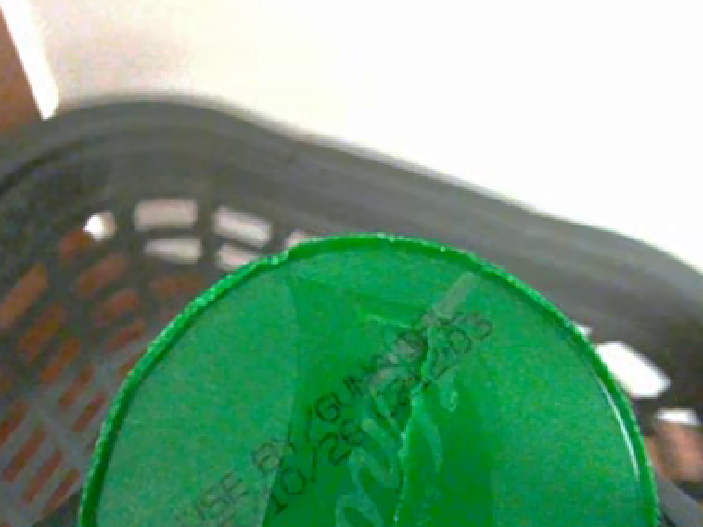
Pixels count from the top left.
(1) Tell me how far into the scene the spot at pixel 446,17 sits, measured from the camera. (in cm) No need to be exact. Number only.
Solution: 33
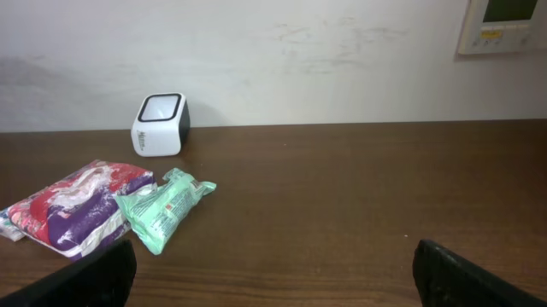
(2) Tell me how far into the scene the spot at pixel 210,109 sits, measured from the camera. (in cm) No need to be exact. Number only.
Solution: 63
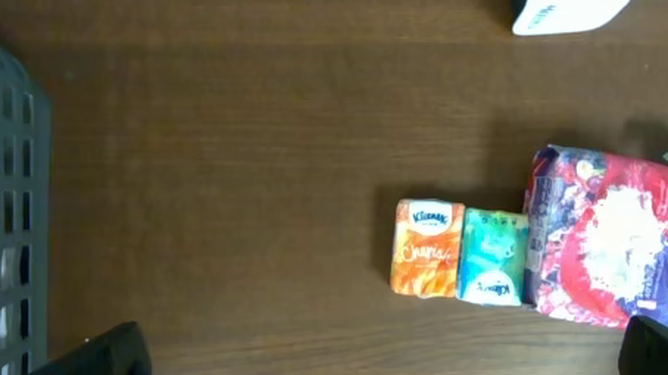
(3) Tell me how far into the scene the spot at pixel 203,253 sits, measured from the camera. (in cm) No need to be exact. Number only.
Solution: 40
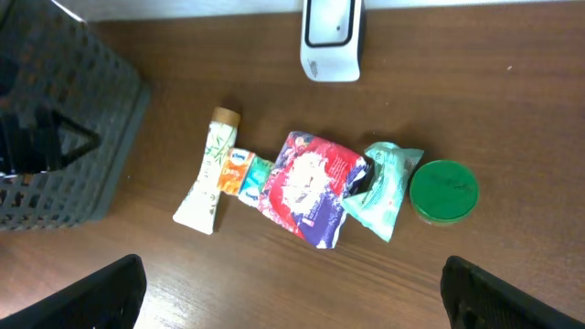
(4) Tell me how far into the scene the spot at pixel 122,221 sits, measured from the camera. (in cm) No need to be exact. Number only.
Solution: 60
